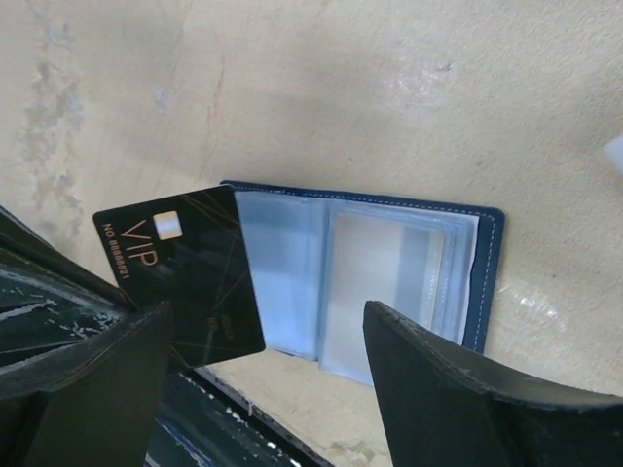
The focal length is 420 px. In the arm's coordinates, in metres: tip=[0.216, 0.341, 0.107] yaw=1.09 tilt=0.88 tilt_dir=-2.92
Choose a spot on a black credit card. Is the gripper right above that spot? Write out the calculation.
Black credit card: at (176, 273)
Spot straight below the gripper: (369, 267)
Gap right in the image ~ -0.043 m
Gap up in the image ~ 0.008 m
Image right, in the arm's axes = (cos(yaw), sin(yaw)) = (cos(1.09), sin(1.09)) = (0.462, 0.887)
Image up, in the arm's axes = (-sin(yaw), cos(yaw)) = (-0.887, 0.462)
Move = gap right * image right + gap up * image up = -0.043 * (0.462, 0.887) + 0.008 * (-0.887, 0.462) = (-0.027, -0.034) m
New position = tip + move = (0.216, 0.341) + (-0.027, -0.034) = (0.189, 0.307) m
Distance to move = sqrt((-0.027)**2 + (-0.034)**2) = 0.043 m
Lined up (within 0.02 m)? 0.043 >= 0.02, so no
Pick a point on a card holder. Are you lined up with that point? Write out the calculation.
Card holder: at (382, 277)
Spot straight below the gripper: (369, 267)
Gap right in the image ~ 0.007 m
Gap up in the image ~ -0.004 m
Image right, in the arm's axes = (cos(yaw), sin(yaw)) = (cos(1.09), sin(1.09)) = (0.462, 0.887)
Image up, in the arm's axes = (-sin(yaw), cos(yaw)) = (-0.887, 0.462)
Move = gap right * image right + gap up * image up = 0.007 * (0.462, 0.887) + (-0.004) * (-0.887, 0.462) = (0.007, 0.004) m
New position = tip + move = (0.216, 0.341) + (0.007, 0.004) = (0.223, 0.345) m
Distance to move = sqrt(0.007**2 + 0.004**2) = 0.008 m
Lined up (within 0.02 m)? 0.008 < 0.02, so yes
